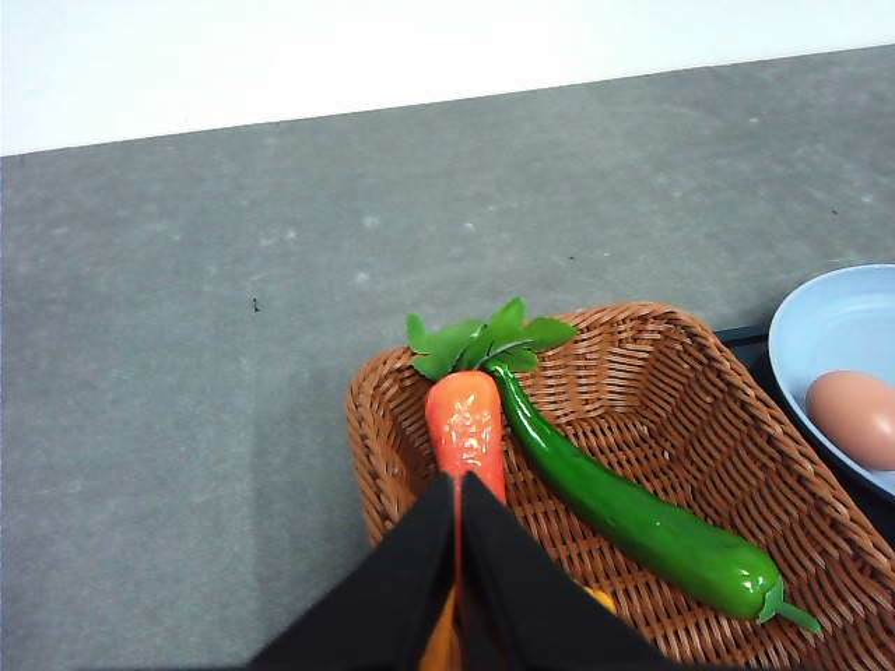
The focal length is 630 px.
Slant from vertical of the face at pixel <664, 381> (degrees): 24
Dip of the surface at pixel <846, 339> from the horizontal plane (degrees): 5
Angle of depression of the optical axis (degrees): 44
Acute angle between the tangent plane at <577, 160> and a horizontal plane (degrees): 0
